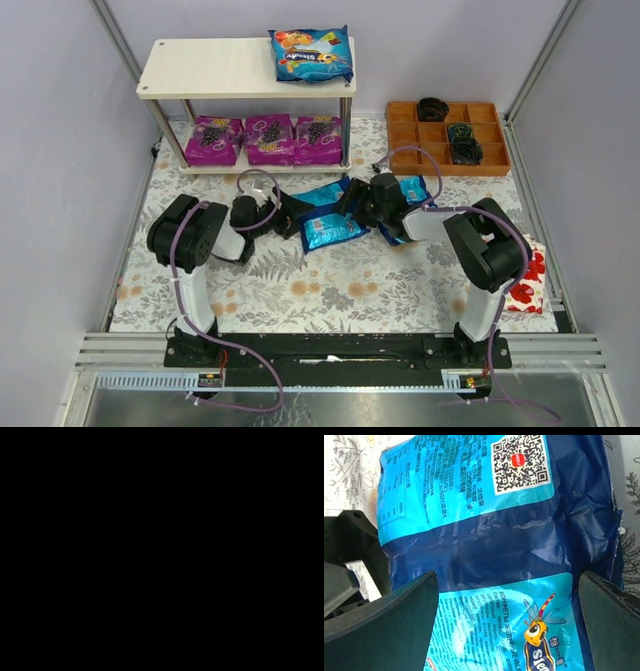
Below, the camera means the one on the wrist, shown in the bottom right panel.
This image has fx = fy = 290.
Give the depth of the glossy blue plastic candy bag at (505, 525) relative to the camera. About 13.9 cm.
